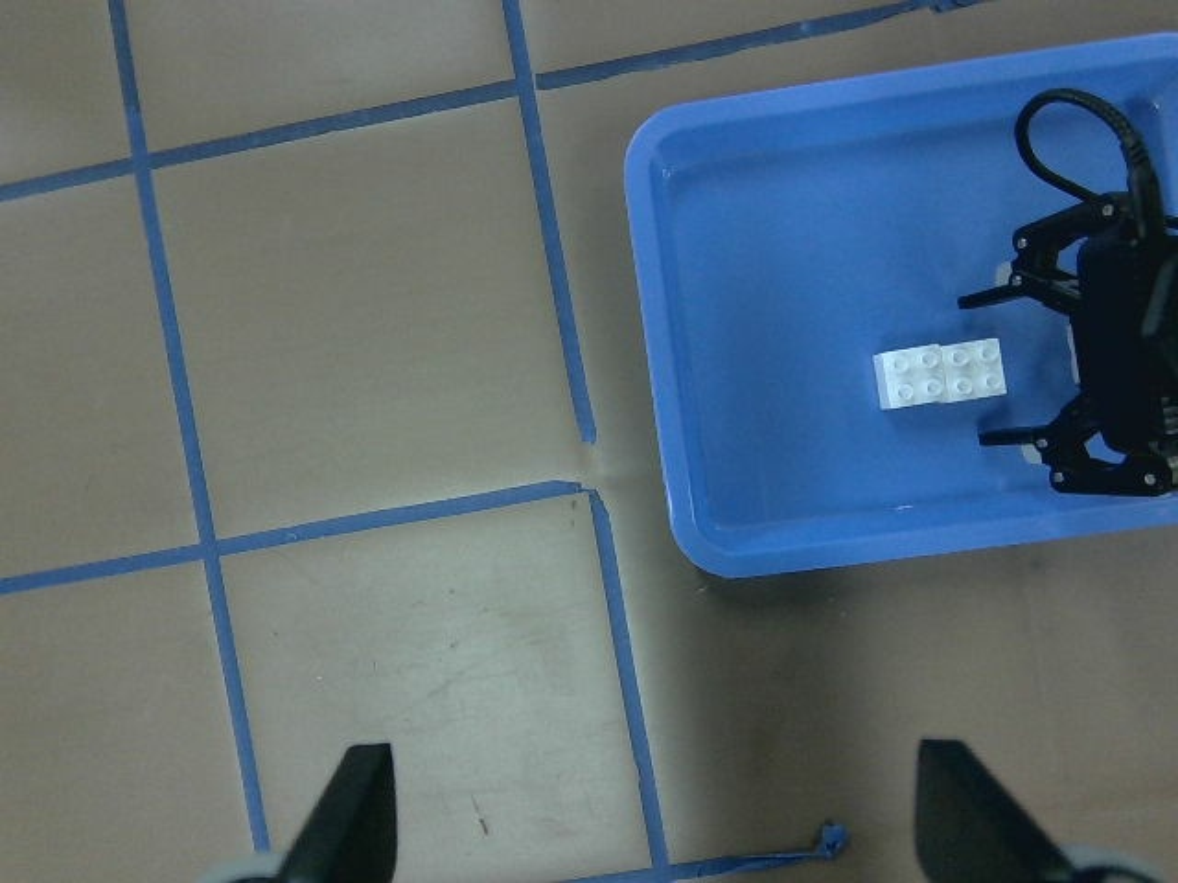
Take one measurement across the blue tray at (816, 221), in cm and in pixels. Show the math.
Physical size ≈ 26.5 cm
Opposite edges: (896, 74), (958, 548)
Apparent size = √((958 − 896)² + (548 − 74)²) = 478 px
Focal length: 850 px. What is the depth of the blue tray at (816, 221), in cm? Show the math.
Distance = focal length × physical size ÷ apparent size = 850 × 26.5 ÷ 478 = 47.1 cm
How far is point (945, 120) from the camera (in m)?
0.494
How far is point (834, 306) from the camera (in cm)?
50.2
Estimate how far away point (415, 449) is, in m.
0.518
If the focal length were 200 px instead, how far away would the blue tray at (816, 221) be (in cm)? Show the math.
Distance = focal length × physical size ÷ apparent size = 200 × 26.5 ÷ 478 = 11.1 cm
